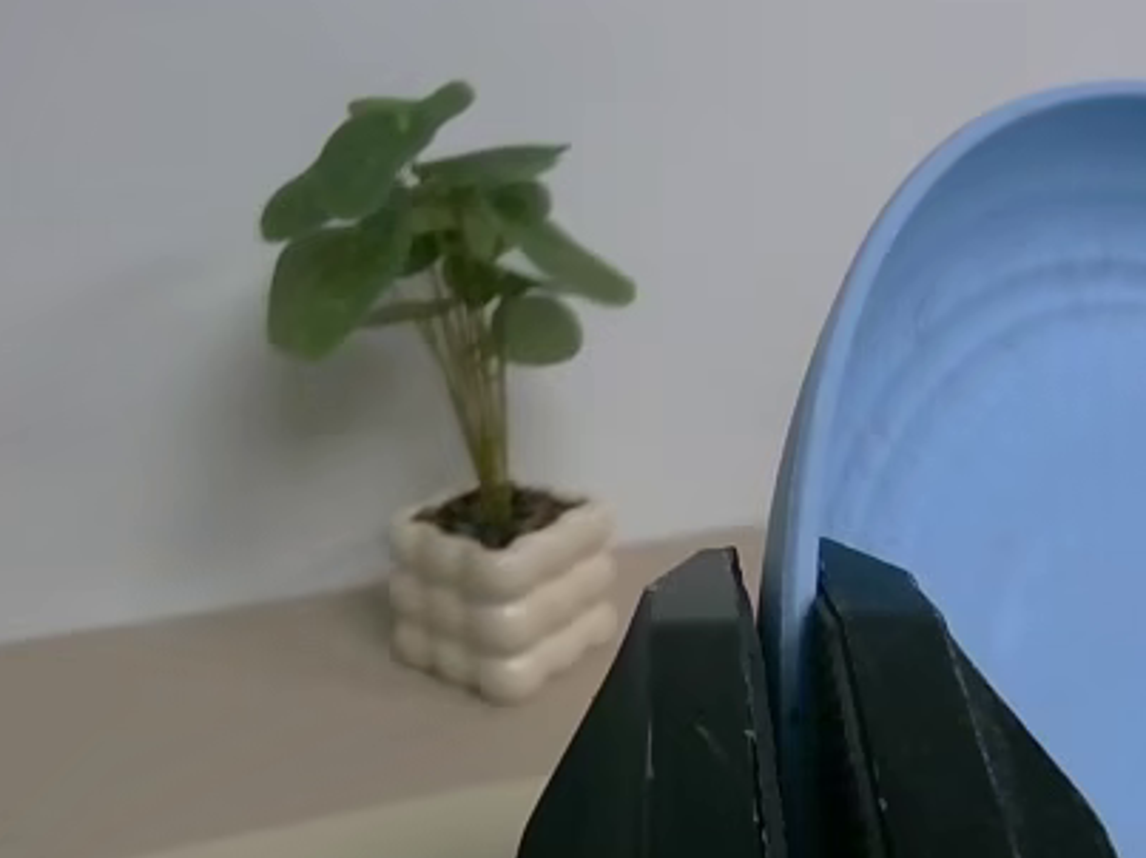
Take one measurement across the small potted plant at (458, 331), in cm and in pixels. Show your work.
Physical size ≈ 27.4 cm
Opposite edges: (365, 101), (587, 649)
Size in the image = √((587 − 365)² + (649 − 101)²) = 591 px
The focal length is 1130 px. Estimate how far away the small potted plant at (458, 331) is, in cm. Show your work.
Distance = focal length × physical size / size in the image = 1130 × 27.4 / 591 = 52.4 cm
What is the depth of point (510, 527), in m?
0.542
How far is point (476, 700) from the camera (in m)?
0.534
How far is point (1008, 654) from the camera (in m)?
0.128
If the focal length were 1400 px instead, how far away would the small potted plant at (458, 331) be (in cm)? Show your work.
Distance = focal length × physical size / size in the image = 1400 × 27.4 / 591 = 64.9 cm
